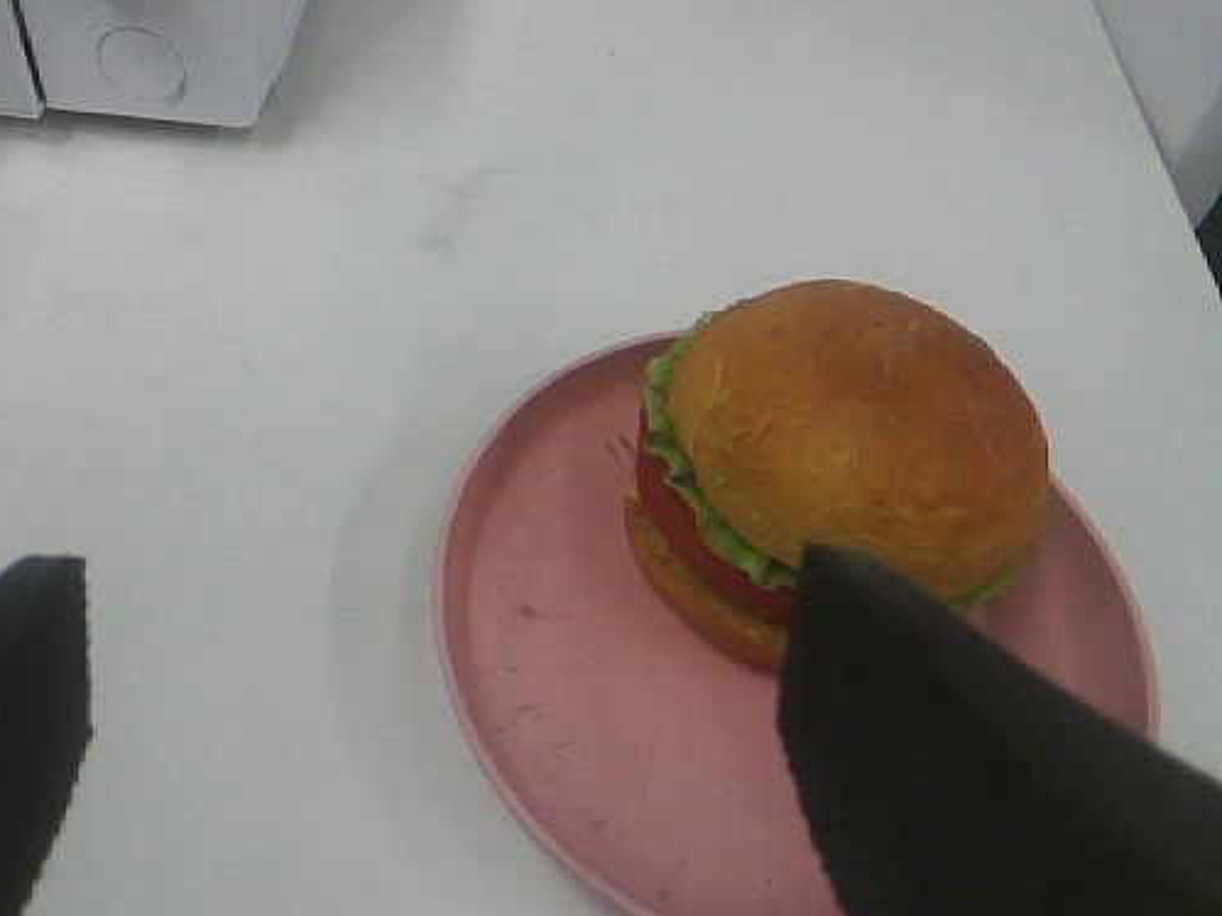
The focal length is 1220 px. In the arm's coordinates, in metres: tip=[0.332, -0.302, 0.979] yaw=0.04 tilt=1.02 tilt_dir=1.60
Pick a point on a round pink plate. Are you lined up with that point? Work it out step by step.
Round pink plate: pixel (586, 738)
Spot straight below the gripper: below the picture
Gap right in the picture ~ 0.056 m
Gap up in the picture ~ 0.078 m
Picture right, in the arm's axes = (cos(yaw), sin(yaw)) = (cos(0.04), sin(0.04)) = (0.999, 0.040)
Picture up, in the arm's axes = (-sin(yaw), cos(yaw)) = (-0.040, 0.999)
Move = gap right * picture right + gap up * picture up = 0.056 * (0.999, 0.040) + 0.078 * (-0.040, 0.999) = (0.053, 0.080) m
Target = tip + move = (0.332, -0.302) + (0.053, 0.080) = (0.385, -0.222) m
Length of the move = sqrt(0.053**2 + 0.080**2) = 0.096 m
Lined up (within 0.02 m)? 0.096 >= 0.02, so no
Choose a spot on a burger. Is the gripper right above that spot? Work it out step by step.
Burger: pixel (848, 444)
Spot straight below the gripper: below the picture
Gap right in the picture ~ 0.116 m
Gap up in the picture ~ 0.122 m
Picture right, in the arm's axes = (cos(yaw), sin(yaw)) = (cos(0.04), sin(0.04)) = (0.999, 0.040)
Picture up, in the arm's axes = (-sin(yaw), cos(yaw)) = (-0.040, 0.999)
Move = gap right * picture right + gap up * picture up = 0.116 * (0.999, 0.040) + 0.122 * (-0.040, 0.999) = (0.111, 0.127) m
Target = tip + move = (0.332, -0.302) + (0.111, 0.127) = (0.443, -0.175) m
Length of the move = sqrt(0.111**2 + 0.127**2) = 0.169 m
Lined up (within 0.02 m)? 0.169 >= 0.02, so no
